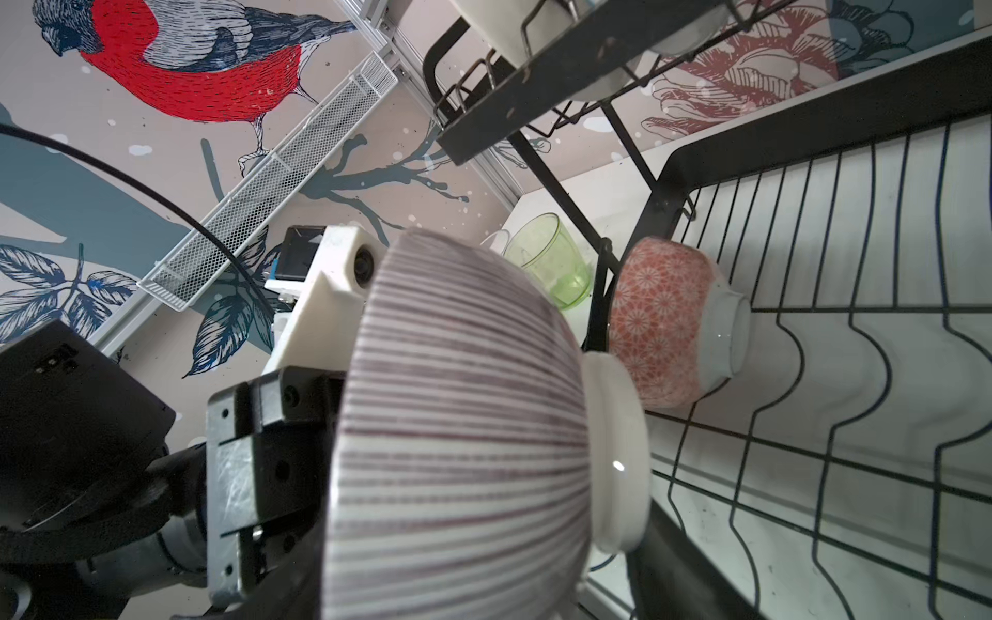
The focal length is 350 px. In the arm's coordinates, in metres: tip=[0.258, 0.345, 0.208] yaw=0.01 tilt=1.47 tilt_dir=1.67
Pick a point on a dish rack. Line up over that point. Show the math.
Dish rack: at (824, 468)
Spot straight below the gripper: below the image
Offset right in the image ≈ 0.085 m
Offset up in the image ≈ 0.053 m
Image right, in the arm's axes = (cos(yaw), sin(yaw)) = (cos(0.01), sin(0.01)) = (1.000, 0.010)
Image up, in the arm's axes = (-sin(yaw), cos(yaw)) = (-0.010, 1.000)
Move = offset right · image right + offset up · image up = 0.085 · (1.000, 0.010) + 0.053 · (-0.010, 1.000) = (0.084, 0.054) m
Target = tip + move = (0.258, 0.345) + (0.084, 0.054) = (0.342, 0.399) m
Distance to move = √(0.084² + 0.054²) = 0.100 m
Lined up already (within 0.02 m)? 0.100 ≥ 0.02, so no
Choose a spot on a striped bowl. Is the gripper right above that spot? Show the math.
Striped bowl: at (497, 347)
Spot straight below the gripper: below the image
Offset right in the image ≈ 0.032 m
Offset up in the image ≈ 0.005 m
Image right, in the arm's axes = (cos(yaw), sin(yaw)) = (cos(0.01), sin(0.01)) = (1.000, 0.010)
Image up, in the arm's axes = (-sin(yaw), cos(yaw)) = (-0.010, 1.000)
Move = offset right · image right + offset up · image up = 0.032 · (1.000, 0.010) + 0.005 · (-0.010, 1.000) = (0.032, 0.005) m
Target = tip + move = (0.258, 0.345) + (0.032, 0.005) = (0.290, 0.350) m
Distance to move = √(0.032² + 0.005²) = 0.032 m
Lined up (within 0.02 m)? 0.032 ≥ 0.02, so no
